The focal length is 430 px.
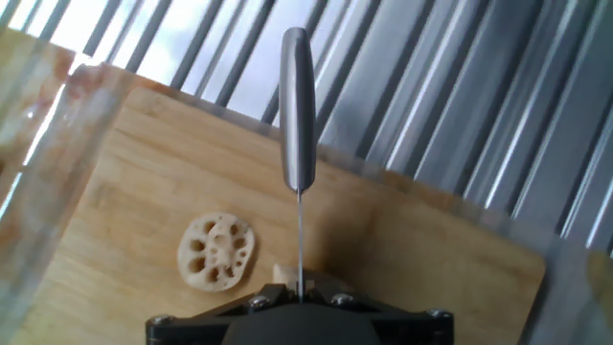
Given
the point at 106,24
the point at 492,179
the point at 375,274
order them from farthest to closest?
1. the point at 106,24
2. the point at 492,179
3. the point at 375,274

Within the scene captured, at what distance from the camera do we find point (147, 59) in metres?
0.36

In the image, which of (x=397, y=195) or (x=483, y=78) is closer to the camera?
(x=397, y=195)

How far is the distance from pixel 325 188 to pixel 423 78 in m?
0.12

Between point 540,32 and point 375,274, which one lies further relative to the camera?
point 540,32

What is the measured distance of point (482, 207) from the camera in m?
0.33

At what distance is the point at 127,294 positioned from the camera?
0.32 metres

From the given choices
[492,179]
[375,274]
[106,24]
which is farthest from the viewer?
[106,24]

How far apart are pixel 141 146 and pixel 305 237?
14.4cm

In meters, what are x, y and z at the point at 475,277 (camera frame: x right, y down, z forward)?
(0.119, 0.078, 0.312)

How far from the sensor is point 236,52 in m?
0.36

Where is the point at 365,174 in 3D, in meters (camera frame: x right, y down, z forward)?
(0.044, 0.005, 0.340)

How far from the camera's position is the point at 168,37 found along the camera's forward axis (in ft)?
1.19

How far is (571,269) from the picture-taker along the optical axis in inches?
12.82

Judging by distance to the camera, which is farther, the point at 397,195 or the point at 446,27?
the point at 446,27

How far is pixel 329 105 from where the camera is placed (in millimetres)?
350

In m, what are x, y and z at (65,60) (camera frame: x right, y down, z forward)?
(-0.203, -0.089, 0.361)

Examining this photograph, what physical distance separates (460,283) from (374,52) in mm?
190

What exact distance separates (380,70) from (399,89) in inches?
0.87

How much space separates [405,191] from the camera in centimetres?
33.6

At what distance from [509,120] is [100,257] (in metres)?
0.33

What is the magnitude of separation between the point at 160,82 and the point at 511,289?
31.3cm

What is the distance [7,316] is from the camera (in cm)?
33.9
